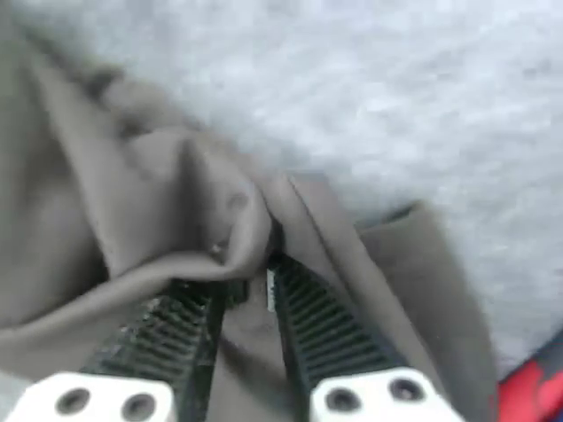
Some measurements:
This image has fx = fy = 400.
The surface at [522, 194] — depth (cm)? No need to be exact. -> Around 10cm.
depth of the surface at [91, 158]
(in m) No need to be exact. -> Around 0.10m.
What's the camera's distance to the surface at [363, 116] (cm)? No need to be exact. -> Around 10cm.
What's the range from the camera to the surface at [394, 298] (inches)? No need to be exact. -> Around 5in.
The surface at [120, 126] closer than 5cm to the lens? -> Nope.
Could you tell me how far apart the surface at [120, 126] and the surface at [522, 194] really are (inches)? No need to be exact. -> Around 4in.
